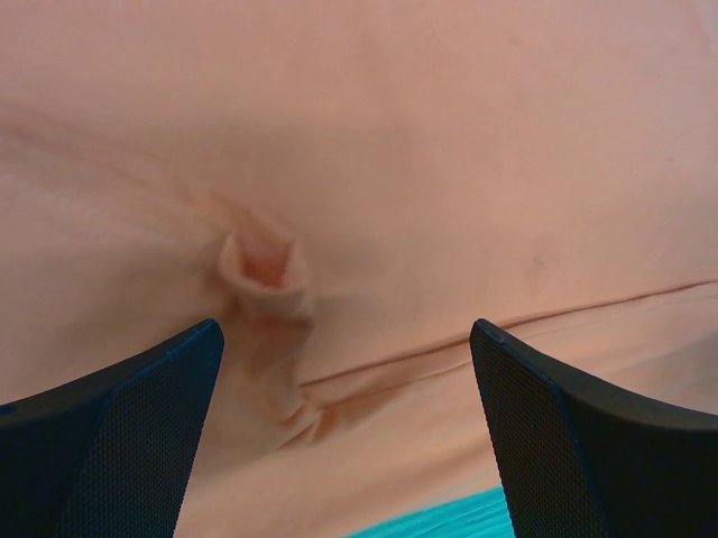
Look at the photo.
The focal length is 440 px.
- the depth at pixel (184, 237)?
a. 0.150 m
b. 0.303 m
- a. 0.150 m
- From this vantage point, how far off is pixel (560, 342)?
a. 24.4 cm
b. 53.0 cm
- a. 24.4 cm
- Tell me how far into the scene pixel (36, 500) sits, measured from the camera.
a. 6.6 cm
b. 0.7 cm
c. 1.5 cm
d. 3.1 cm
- a. 6.6 cm
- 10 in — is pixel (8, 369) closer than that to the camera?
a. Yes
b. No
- a. Yes
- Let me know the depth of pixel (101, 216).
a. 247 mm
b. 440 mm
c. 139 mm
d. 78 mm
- c. 139 mm
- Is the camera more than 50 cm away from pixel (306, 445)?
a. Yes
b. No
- b. No
